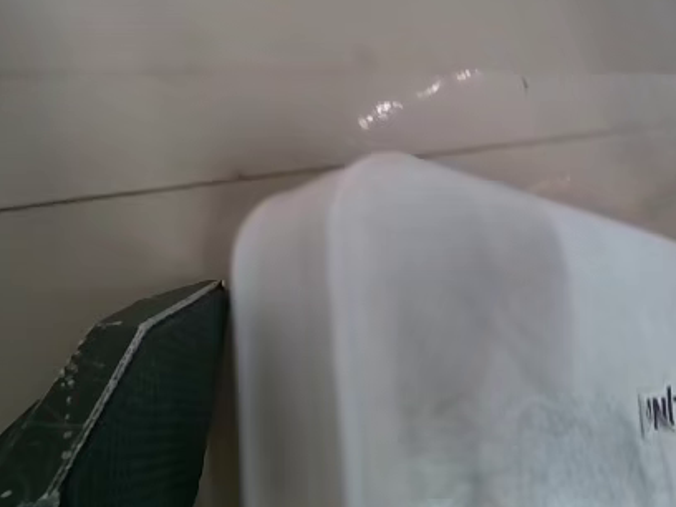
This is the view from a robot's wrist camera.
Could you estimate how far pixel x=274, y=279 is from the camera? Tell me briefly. Pixel x=274, y=279 sits 9.6 centimetres from the camera.
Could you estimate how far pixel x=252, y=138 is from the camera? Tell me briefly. Pixel x=252, y=138 sits 11.5 centimetres from the camera.
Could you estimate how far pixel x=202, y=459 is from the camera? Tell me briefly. Pixel x=202, y=459 sits 8.6 centimetres from the camera.
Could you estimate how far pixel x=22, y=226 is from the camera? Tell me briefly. Pixel x=22, y=226 sits 8.9 centimetres from the camera.
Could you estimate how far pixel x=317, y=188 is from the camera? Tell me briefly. Pixel x=317, y=188 sits 9.7 centimetres from the camera.
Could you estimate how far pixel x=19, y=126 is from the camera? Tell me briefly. Pixel x=19, y=126 sits 9.2 centimetres from the camera.
